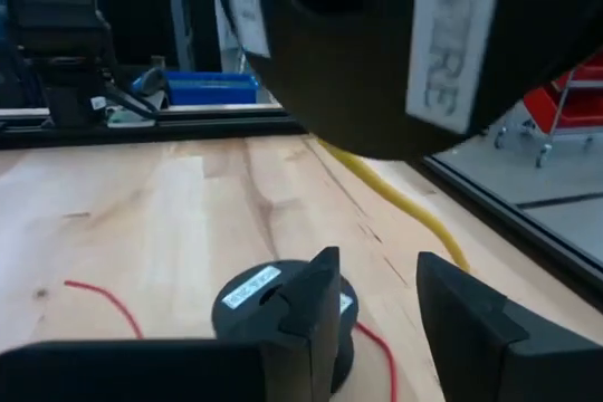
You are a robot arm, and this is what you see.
How far left/right must the TCP travel to sit in line with the small black spool seen at (251,288) (inches)?
2 inches left.
How far in the gripper's pointing direction does the small black spool seen at (251,288) lie beyond the fingertips (inches)?
Around 2 inches.
